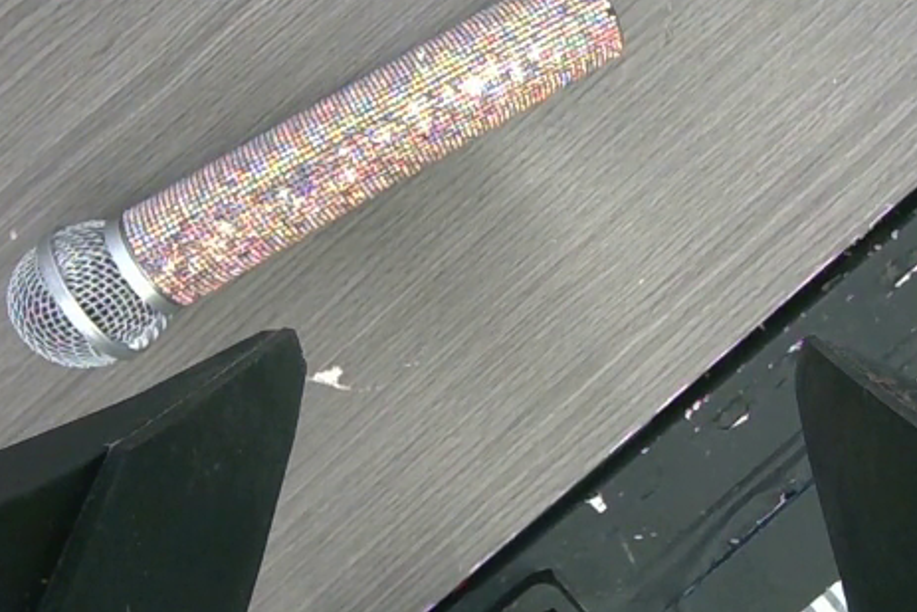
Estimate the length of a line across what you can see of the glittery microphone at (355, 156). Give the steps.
Real size ≈ 22.7 cm
Opposite edges: (19, 333), (617, 20)
Size in the image = sqrt((617 - 19)^2 + (333 - 20)^2) = 675 px
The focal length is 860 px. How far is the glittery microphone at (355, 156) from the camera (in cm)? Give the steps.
Depth = focal length * real size / size in the image = 860 * 22.7 / 675 = 28.9 cm
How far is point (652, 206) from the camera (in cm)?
34.8
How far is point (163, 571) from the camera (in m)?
0.097
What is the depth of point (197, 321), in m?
0.328
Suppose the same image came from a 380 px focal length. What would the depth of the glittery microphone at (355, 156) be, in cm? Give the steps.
Depth = focal length * real size / size in the image = 380 * 22.7 / 675 = 12.8 cm
